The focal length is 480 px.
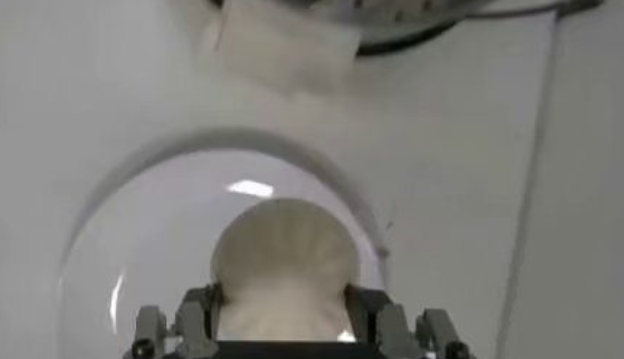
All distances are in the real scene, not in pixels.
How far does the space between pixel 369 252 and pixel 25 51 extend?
0.381 m

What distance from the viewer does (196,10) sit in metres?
0.467

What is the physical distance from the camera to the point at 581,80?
1.681 feet

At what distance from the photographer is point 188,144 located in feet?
1.514

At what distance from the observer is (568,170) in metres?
0.506

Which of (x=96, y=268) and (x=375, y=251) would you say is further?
(x=375, y=251)

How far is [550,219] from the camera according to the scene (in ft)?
1.692

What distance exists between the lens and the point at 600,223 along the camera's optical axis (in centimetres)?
45.4

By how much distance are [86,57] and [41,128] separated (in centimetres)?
8.0

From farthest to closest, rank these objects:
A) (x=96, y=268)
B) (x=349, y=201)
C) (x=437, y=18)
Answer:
(x=349, y=201) > (x=96, y=268) > (x=437, y=18)

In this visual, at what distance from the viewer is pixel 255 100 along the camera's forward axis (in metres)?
0.480

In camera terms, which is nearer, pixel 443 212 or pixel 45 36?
pixel 45 36

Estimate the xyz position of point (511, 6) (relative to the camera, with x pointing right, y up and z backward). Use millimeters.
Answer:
(216, 189, -551)

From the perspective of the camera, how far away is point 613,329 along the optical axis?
1.375 ft

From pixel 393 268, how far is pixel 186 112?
10.47 inches

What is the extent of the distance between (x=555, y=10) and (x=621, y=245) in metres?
0.272

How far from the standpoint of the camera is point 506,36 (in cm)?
55.0

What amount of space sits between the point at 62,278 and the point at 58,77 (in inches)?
7.41

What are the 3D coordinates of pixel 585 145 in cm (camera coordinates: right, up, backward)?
(26.0, 3.2, -48.8)

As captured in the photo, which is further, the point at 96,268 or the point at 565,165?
the point at 565,165

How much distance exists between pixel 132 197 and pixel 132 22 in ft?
0.562

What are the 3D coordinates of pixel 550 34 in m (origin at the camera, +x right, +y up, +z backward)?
(0.262, 0.161, -0.562)

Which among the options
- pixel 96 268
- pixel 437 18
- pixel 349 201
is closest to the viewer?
pixel 437 18
